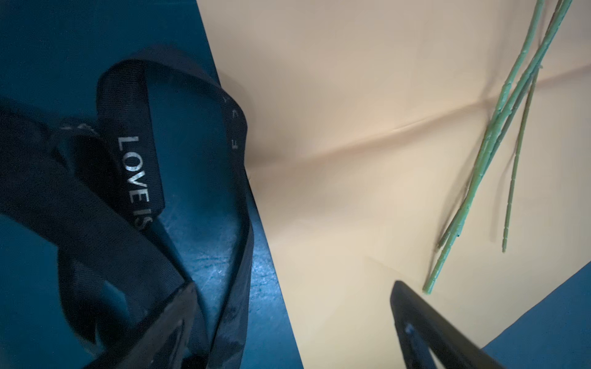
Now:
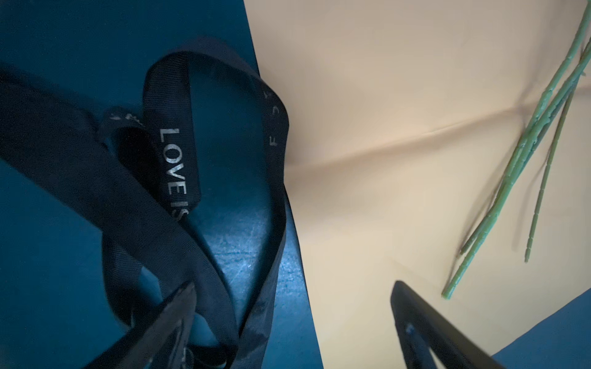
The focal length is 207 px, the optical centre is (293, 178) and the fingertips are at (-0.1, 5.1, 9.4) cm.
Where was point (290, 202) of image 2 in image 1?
[257, 205]
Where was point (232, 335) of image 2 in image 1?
[203, 344]
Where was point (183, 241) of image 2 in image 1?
[147, 250]
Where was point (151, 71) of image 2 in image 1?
[104, 80]
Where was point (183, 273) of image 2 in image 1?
[148, 283]
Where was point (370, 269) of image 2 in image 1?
[347, 269]
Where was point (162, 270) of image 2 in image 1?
[125, 282]
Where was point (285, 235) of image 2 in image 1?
[252, 238]
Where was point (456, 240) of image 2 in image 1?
[432, 234]
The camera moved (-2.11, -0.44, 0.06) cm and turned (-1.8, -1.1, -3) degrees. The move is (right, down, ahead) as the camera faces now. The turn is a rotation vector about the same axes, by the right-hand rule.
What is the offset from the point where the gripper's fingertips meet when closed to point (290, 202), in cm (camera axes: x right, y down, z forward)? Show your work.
Same point in image 1: (257, 205)
Lens distortion: small
Without the rotation = (257, 205) rotated by (1.8, 1.1, 3) degrees = (260, 197)
Disparity in x = 260 − 290 = -30 px
Pixels from centre = 260 − 293 = -33 px
Depth = (focal length × move right − pixels from centre × move ahead) / disparity = (207 × (-2.11) − (-33) × 0.06) / (-30) = (-436.77 − (-1.98)) / (-30) = -434.79 / (-30) = 14.5 cm
Right of the camera = (x − centre x) × depth / focal length = (290 − 293) × 14.5 / 207 = -0.2 cm
Down from the camera = (y − centre y) × depth / focal length = (202 − 178) × 14.5 / 207 = 1.7 cm
From the fingertips = (right, down, depth) − fingertips = (-0.2, 1.7, 14.5) − (-0.1, 5.1, 9.4) = (-0.1, -3.4, 5.1) cm
Between the fingers? no
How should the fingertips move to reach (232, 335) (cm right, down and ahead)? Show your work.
Same point in image 1: (203, 344)
Lens distortion: small
Without the rotation = (203, 344) rotated by (1.8, 1.1, 3) degrees = (202, 328)
Disparity in x = 202 − 232 = -30 px
Pixels from centre = 202 − 293 = -91 px
Depth = (focal length × move right − pixels from centre × move ahead) / disparity = (207 × (-2.11) − (-91) × 0.06) / (-30) = (-436.77 − (-5.46)) / (-30) = -431.31 / (-30) = 14.4 cm
Right of the camera ≈ -4.2 cm
Down from the camera ≈ 10.2 cm
From the fingertips = (right, down, depth) − fingertips = (-4.2, 10.2, 14.4) − (-0.1, 5.1, 9.4) = (-4.1, 5.1, 5.0) cm
Between the fingers? no
